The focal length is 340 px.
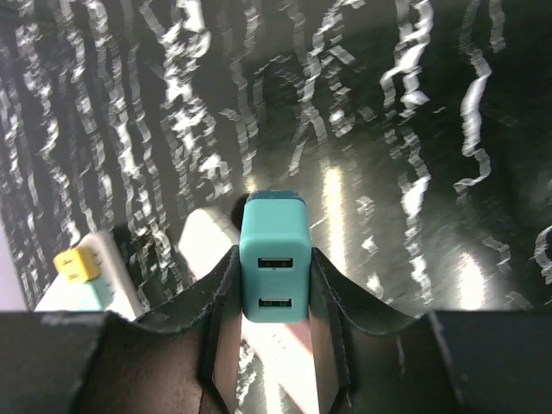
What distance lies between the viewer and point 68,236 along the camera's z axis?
1.681 feet

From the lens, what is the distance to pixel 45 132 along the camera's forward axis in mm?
473

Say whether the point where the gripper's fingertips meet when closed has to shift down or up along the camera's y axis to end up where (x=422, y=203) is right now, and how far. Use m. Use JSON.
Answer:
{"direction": "up", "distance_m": 0.025}

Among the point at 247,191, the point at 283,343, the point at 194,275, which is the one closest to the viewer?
the point at 283,343

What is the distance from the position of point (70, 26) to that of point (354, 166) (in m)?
0.38

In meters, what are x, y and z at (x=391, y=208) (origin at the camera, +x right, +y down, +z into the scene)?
(0.085, -0.002, 0.258)

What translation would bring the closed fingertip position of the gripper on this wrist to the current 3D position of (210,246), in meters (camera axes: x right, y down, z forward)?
(-0.058, 0.011, 0.144)

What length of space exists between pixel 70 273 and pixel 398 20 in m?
0.41

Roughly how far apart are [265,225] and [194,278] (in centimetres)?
29.0

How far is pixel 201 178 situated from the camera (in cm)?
34.7

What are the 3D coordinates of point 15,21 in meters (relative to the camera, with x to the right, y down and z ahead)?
(-0.348, -0.250, 0.443)

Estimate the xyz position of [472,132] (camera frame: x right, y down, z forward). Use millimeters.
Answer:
(126, -51, 220)

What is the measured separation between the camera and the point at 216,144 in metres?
0.33

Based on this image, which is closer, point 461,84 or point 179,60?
point 461,84

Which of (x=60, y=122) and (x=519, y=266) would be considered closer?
(x=519, y=266)

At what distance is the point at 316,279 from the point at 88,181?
0.44 meters

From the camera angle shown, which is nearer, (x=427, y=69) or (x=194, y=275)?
(x=427, y=69)

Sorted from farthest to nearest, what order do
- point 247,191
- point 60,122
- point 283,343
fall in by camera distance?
1. point 60,122
2. point 247,191
3. point 283,343

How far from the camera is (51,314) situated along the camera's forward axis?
0.04 m

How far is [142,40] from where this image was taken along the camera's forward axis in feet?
1.12

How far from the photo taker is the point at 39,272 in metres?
0.59

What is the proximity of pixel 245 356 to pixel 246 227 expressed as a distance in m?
0.06

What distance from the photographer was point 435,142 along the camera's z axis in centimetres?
23.2

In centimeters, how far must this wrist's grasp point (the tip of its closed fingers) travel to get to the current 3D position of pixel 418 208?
14.5

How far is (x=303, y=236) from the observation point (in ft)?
0.40

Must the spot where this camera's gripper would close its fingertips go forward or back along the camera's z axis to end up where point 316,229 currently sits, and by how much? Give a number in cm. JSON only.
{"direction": "forward", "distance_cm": 14.6}

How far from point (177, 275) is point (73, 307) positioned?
0.14 m
